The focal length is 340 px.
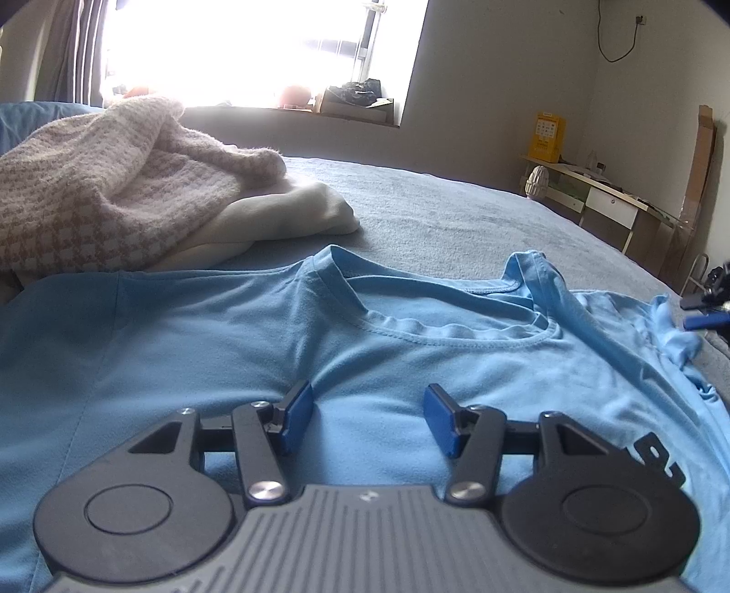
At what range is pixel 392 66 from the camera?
148.6cm

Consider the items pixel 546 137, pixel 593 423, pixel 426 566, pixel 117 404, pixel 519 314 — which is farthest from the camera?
pixel 546 137

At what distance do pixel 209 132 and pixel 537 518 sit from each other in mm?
1585

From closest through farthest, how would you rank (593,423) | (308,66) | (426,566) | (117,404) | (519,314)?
1. (426,566)
2. (117,404)
3. (593,423)
4. (519,314)
5. (308,66)

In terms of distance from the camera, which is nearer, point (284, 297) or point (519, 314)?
point (284, 297)

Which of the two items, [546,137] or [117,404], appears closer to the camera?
[117,404]

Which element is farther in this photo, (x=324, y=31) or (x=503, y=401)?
(x=324, y=31)

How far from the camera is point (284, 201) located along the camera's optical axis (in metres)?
0.281

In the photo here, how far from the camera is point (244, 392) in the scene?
0.455ft

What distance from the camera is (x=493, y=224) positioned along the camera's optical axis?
515 mm

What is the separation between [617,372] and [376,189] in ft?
1.558

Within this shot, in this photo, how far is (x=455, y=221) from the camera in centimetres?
47.6

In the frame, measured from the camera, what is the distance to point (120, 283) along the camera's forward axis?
15.2 centimetres

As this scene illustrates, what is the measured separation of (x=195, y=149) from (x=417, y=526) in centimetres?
36.4

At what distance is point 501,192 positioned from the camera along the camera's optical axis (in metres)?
0.905

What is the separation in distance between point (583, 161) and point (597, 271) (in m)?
1.739

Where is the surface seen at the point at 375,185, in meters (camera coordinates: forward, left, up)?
(0.594, -0.016, 0.229)

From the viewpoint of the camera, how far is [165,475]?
0.191 ft

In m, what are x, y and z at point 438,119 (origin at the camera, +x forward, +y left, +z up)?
(1.428, -0.340, 0.920)

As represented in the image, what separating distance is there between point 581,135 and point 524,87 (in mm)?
537

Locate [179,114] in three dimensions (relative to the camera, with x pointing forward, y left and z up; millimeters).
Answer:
(314, 225, 236)

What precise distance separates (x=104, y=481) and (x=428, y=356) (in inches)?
6.40

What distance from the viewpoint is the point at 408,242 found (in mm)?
351
